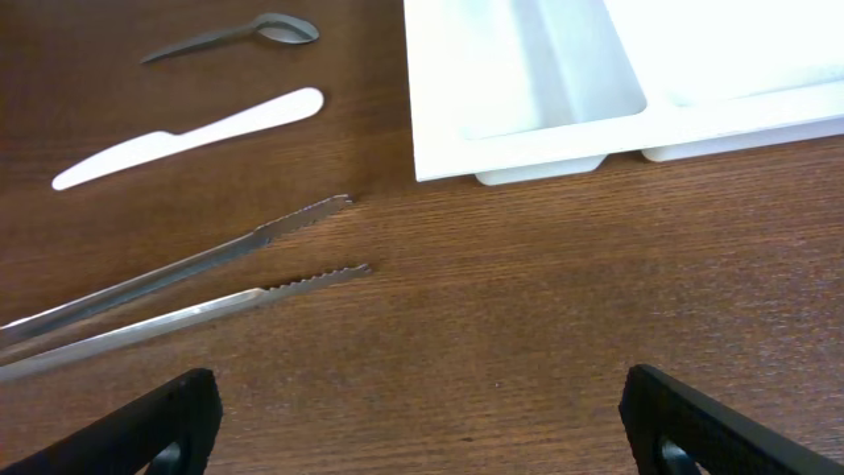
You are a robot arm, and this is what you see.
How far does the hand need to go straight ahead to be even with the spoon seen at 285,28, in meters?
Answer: 0.25 meters.
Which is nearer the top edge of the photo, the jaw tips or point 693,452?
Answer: The jaw tips.
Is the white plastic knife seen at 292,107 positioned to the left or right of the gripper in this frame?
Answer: Left.
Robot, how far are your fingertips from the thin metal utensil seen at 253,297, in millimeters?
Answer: 134 millimeters.
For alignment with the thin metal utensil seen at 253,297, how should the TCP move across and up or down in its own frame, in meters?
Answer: 0.08 meters left, 0.04 meters down.
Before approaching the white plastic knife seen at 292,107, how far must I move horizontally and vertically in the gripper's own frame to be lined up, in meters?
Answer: 0.08 meters left, 0.03 meters up.
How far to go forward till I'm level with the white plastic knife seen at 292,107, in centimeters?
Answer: 19 centimeters.
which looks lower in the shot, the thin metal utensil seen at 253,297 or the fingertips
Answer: The fingertips.
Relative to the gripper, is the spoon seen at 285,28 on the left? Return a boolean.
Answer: True
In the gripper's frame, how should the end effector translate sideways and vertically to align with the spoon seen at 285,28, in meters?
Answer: 0.09 meters left, 0.07 meters up.
